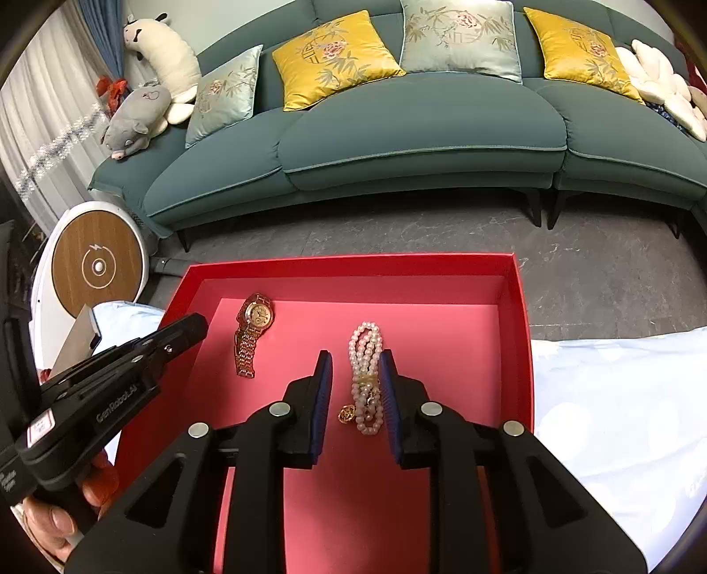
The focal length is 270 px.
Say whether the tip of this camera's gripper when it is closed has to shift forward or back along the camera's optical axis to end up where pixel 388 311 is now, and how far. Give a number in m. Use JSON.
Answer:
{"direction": "forward", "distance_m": 0.054}

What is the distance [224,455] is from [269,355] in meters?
0.128

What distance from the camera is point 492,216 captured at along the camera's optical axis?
0.746 m

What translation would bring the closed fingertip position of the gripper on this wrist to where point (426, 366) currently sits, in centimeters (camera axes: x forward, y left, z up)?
(2.4, -4.2, -1.1)

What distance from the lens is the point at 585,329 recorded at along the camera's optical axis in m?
0.462

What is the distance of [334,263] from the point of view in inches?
6.82

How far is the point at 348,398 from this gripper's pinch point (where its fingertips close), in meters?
0.041

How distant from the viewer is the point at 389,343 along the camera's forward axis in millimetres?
168

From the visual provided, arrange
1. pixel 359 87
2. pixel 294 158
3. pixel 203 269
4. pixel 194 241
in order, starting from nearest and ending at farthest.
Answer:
pixel 203 269 < pixel 294 158 < pixel 359 87 < pixel 194 241

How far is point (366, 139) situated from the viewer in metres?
0.532

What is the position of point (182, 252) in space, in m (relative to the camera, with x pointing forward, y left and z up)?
(1.135, 0.837, 0.165)

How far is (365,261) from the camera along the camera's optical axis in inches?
6.52

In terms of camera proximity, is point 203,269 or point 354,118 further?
point 354,118

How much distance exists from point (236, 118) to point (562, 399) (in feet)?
3.802

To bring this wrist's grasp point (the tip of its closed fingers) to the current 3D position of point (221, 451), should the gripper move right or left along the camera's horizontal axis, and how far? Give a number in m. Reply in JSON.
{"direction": "left", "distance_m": 0.040}

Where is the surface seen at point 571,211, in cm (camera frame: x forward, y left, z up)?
(66.2, -71.8, 24.9)

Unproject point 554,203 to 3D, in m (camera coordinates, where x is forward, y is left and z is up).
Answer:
(0.610, -0.586, 0.242)

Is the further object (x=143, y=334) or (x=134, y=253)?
(x=134, y=253)

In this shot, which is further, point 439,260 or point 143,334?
point 143,334

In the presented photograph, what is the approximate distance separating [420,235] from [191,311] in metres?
0.686

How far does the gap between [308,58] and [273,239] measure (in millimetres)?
689

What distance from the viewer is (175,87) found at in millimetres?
903

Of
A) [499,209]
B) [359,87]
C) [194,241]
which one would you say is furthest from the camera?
[194,241]

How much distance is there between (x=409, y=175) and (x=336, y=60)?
532 mm

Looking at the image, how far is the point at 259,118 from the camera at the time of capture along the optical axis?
78.2 centimetres

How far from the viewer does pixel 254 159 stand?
2.082 feet

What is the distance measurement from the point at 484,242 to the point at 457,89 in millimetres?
425
